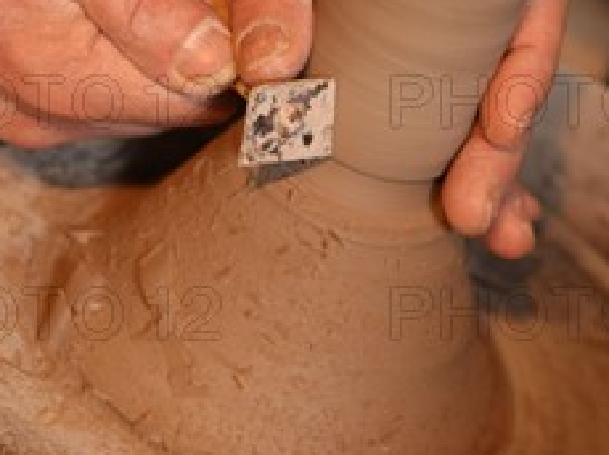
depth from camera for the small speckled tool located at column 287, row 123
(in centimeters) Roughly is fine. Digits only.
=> 75
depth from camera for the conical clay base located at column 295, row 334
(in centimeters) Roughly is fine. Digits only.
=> 78
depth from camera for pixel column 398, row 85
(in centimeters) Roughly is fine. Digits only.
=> 76
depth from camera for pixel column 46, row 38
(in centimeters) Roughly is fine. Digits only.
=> 78
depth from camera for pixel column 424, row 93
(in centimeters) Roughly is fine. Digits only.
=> 76
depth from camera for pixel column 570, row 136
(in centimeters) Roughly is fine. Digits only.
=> 97
